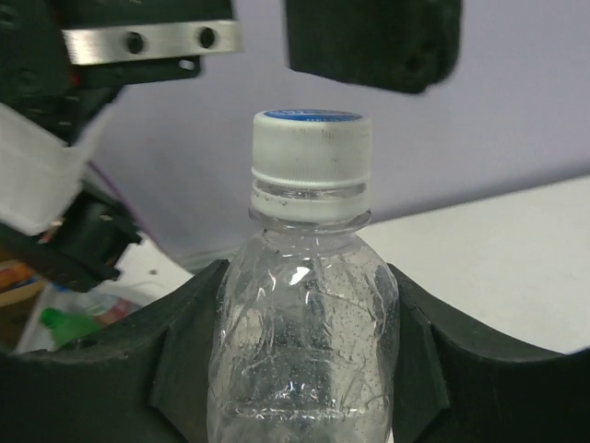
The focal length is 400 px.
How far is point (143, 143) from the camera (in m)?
0.62
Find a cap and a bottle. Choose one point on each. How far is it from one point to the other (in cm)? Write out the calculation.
Cap: pixel (312, 142), depth: about 8.8 cm
Bottle: pixel (303, 355), depth: about 9.6 cm
Difference in the image plane: about 4.9 cm
Depth difference = 9.6 - 8.8 = 0.8 cm
Total distance = sqrt(difference in the image plane^2 + depth difference^2) = sqrt(4.9^2 + 0.8^2) = 5.0 cm
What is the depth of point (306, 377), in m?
0.10
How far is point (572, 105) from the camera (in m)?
0.63
